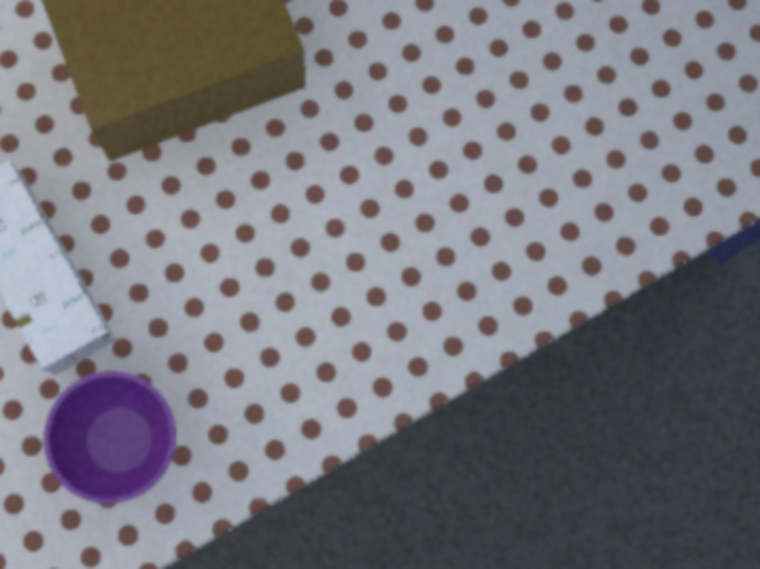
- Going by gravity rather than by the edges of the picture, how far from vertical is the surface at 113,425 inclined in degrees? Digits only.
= 90
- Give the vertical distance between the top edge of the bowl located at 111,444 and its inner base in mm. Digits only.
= 43
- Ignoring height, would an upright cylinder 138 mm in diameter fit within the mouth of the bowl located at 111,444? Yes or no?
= No.
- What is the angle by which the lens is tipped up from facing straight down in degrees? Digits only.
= 11
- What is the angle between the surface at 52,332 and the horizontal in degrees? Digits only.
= 0
